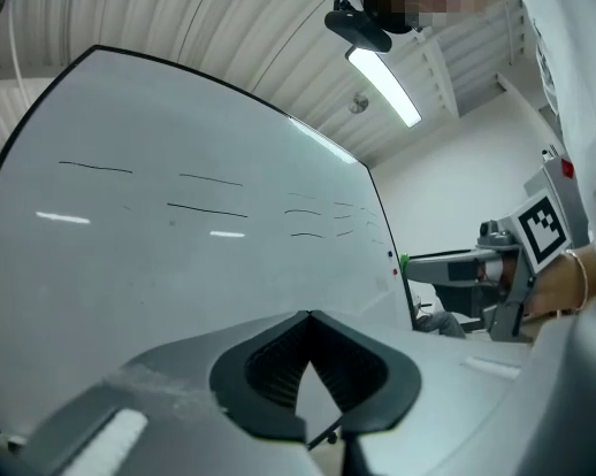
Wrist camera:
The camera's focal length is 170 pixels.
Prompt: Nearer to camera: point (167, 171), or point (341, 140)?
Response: Point (167, 171).

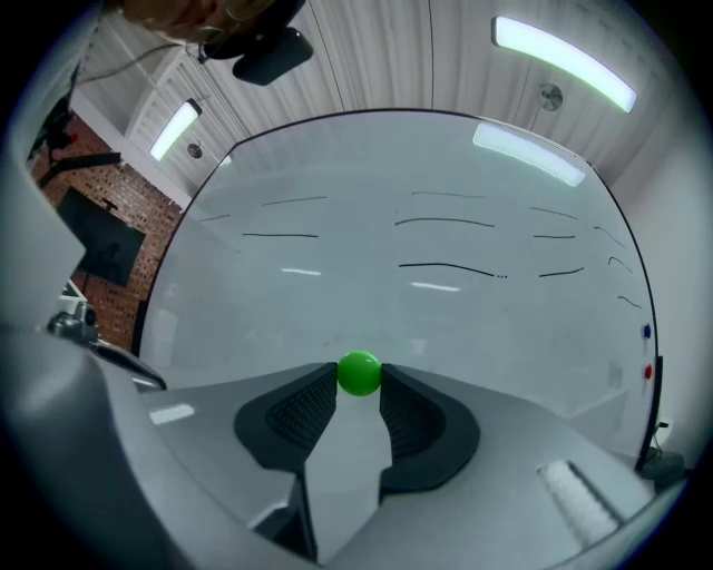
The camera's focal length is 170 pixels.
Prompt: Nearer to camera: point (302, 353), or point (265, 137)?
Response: Point (302, 353).

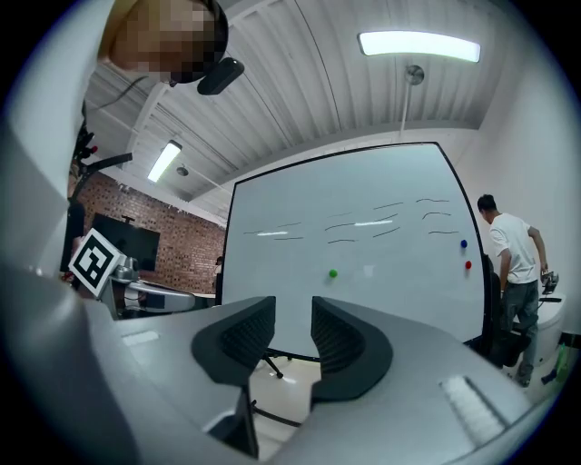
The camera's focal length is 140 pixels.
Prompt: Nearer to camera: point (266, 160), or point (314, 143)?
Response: Point (314, 143).

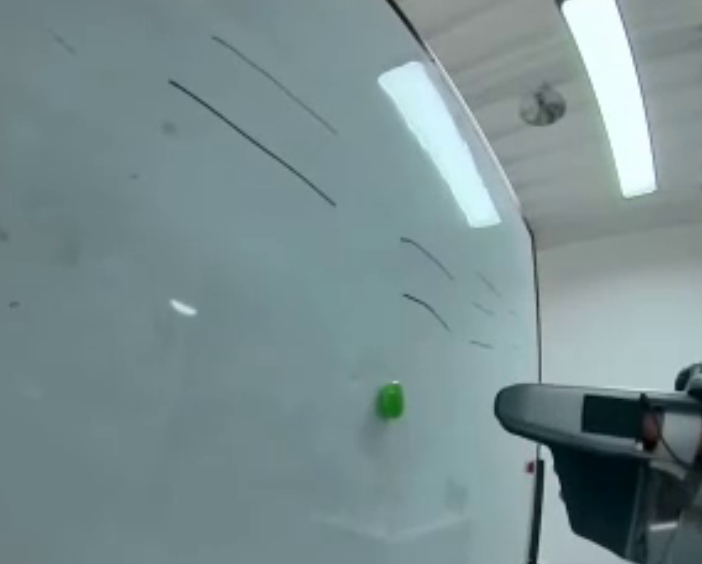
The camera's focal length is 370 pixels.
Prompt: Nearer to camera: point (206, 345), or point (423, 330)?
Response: Point (206, 345).

